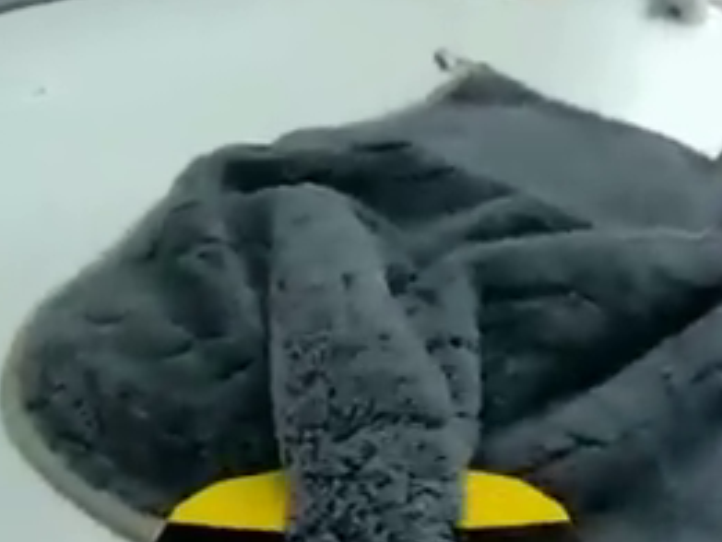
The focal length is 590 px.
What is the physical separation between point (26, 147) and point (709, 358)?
358mm

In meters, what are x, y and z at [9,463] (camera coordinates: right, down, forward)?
(-0.093, 0.054, 0.132)

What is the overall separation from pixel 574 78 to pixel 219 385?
471 mm

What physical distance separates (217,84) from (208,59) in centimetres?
8.6

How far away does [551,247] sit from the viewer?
0.527 feet

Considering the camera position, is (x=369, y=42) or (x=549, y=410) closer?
(x=549, y=410)

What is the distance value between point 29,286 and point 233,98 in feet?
0.775

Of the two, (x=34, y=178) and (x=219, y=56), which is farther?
(x=219, y=56)

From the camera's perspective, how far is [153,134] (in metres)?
0.331

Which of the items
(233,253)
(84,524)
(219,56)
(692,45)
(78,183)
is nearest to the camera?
(84,524)

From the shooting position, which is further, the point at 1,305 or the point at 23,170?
the point at 23,170

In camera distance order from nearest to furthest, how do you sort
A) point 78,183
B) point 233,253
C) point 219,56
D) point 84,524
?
point 84,524, point 233,253, point 78,183, point 219,56

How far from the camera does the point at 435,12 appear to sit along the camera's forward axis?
76.3 cm

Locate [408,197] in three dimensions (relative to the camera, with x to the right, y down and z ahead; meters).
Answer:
(0.016, -0.025, 0.198)

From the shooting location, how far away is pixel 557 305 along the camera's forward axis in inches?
5.92

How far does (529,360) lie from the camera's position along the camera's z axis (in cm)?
14.3

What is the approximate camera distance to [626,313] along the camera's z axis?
14.6 centimetres

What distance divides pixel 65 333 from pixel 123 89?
0.315m

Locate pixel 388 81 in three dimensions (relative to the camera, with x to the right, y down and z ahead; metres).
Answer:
(0.022, -0.148, 0.442)

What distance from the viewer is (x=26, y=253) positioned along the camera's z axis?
216 millimetres

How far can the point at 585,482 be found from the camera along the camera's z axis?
0.120 metres

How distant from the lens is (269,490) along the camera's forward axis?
0.099m

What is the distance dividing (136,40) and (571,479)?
24.00 inches
